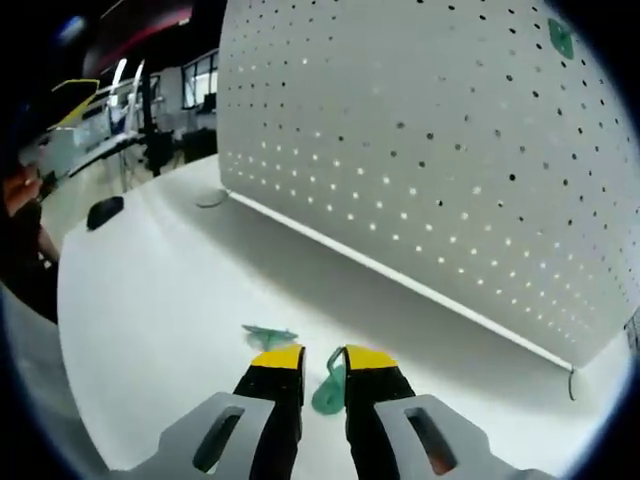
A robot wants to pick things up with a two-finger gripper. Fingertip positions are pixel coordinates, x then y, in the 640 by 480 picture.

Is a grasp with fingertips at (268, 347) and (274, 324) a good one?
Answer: Yes

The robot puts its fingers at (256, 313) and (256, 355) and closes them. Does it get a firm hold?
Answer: Yes

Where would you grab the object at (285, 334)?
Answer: [[269, 350], [272, 321]]

